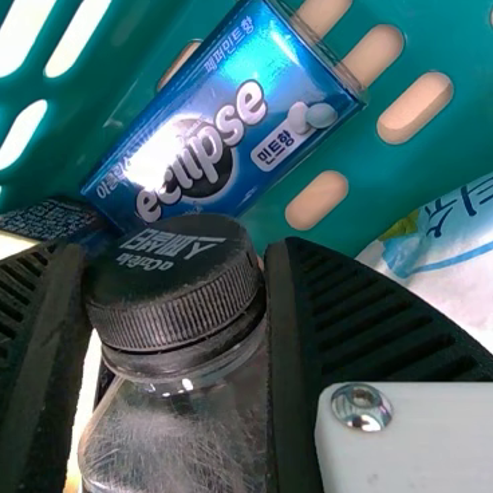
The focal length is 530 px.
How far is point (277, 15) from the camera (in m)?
0.119
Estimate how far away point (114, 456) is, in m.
0.108
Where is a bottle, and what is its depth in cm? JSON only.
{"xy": [162, 484], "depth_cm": 10.1}
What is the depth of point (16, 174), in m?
0.149
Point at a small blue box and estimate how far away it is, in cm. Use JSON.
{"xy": [260, 93], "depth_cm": 12.5}
